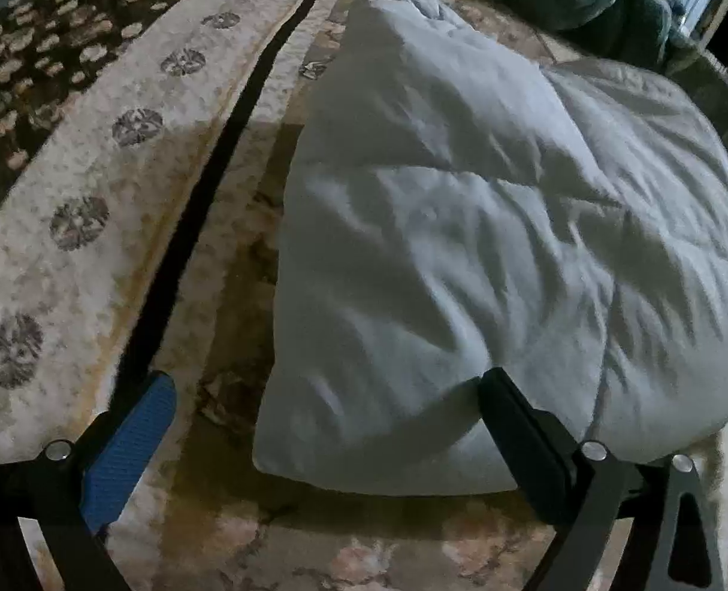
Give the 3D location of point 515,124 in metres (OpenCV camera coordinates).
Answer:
(0.063, -0.067, 0.130)

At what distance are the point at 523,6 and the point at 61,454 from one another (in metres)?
0.89

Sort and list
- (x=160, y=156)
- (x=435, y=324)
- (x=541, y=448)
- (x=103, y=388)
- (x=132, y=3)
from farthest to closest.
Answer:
(x=132, y=3) > (x=160, y=156) > (x=103, y=388) > (x=435, y=324) > (x=541, y=448)

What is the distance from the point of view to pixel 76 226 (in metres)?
0.17

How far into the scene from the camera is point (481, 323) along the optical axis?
0.13m

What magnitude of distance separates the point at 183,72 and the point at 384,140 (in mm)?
234

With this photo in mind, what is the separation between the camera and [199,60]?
25.5 centimetres

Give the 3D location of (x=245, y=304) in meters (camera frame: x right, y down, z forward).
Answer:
(-0.061, 0.005, 0.186)

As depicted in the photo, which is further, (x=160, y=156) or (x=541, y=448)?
(x=160, y=156)

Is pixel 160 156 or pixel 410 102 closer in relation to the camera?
pixel 410 102

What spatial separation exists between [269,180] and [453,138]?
0.13 m

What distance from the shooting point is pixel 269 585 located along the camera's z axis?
5.21 inches

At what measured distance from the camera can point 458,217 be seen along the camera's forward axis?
4.99 inches

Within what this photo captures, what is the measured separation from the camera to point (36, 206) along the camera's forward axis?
17.0 cm

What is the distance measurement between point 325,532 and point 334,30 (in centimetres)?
41.5

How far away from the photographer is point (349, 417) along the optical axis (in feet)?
0.39

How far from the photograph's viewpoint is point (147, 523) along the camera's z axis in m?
0.13

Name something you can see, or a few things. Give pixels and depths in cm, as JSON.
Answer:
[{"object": "floral rug", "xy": [264, 576], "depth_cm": 13.4}, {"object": "pale grey padded jacket", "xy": [504, 247], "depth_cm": 12.9}]
